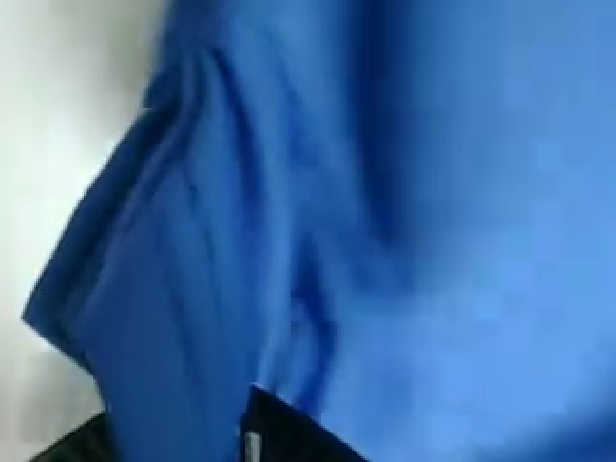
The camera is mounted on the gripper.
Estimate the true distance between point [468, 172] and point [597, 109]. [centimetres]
2.0 centimetres.

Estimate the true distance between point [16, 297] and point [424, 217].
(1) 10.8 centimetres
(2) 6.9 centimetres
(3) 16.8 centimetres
2

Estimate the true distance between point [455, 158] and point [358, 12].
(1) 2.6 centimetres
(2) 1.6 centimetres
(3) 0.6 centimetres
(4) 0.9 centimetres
1

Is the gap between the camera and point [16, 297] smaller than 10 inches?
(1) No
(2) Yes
2

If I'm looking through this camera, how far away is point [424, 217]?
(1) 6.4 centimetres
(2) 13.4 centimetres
2

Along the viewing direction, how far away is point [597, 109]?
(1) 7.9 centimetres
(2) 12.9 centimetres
2

